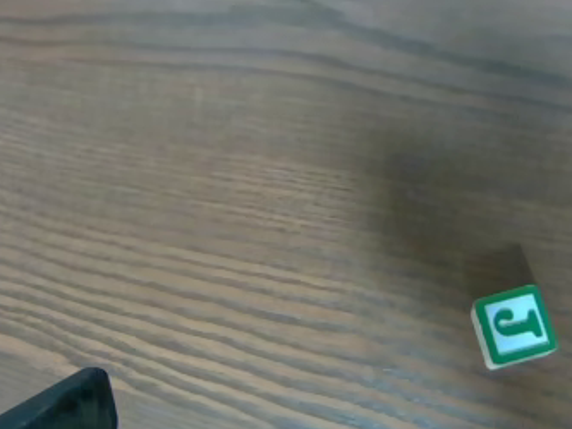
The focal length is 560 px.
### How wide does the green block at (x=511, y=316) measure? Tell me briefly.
Side to side, the width of the green block at (x=511, y=316) is about 3.3 centimeters.

